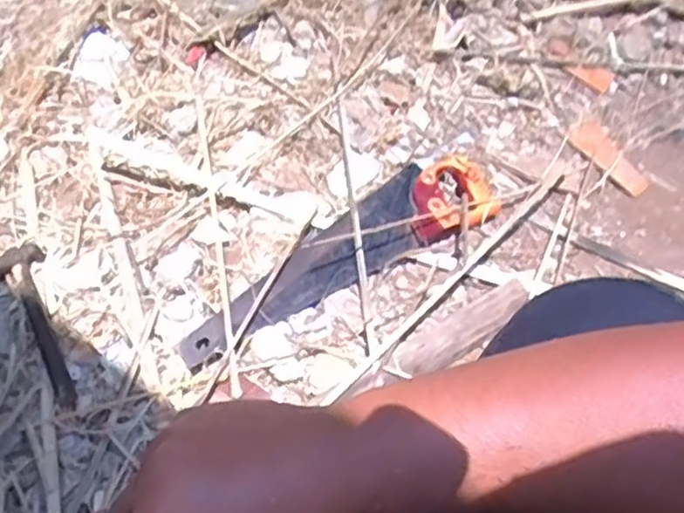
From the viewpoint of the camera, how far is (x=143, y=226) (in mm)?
953

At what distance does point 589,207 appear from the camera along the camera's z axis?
1066 millimetres

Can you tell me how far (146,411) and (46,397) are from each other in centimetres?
11.4

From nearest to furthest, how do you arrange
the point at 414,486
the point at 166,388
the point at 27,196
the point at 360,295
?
1. the point at 414,486
2. the point at 166,388
3. the point at 360,295
4. the point at 27,196

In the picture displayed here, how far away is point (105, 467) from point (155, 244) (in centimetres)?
30.2

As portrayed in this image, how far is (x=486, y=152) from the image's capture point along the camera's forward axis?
111.2 cm

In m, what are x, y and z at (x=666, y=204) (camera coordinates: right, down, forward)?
(0.500, -0.080, 1.076)

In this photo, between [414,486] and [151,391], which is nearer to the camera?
[414,486]

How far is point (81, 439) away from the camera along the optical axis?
777 mm

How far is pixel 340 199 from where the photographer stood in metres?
0.996

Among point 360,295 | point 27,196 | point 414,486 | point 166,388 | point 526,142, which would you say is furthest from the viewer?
point 526,142

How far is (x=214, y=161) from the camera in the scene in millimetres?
1046

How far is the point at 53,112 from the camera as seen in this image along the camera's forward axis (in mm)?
1086

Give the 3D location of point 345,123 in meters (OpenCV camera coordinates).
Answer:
(0.006, -0.205, 1.080)

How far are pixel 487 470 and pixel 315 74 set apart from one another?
0.952 meters

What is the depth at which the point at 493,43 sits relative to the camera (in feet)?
4.023

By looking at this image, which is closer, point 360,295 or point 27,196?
point 360,295

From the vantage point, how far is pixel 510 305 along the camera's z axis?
902 mm

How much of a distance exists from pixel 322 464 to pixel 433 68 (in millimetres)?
1005

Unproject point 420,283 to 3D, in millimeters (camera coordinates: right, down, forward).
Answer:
(104, 37, 932)

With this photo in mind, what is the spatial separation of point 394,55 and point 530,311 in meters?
0.873

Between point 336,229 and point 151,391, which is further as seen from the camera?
point 336,229

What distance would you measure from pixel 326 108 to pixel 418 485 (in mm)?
869
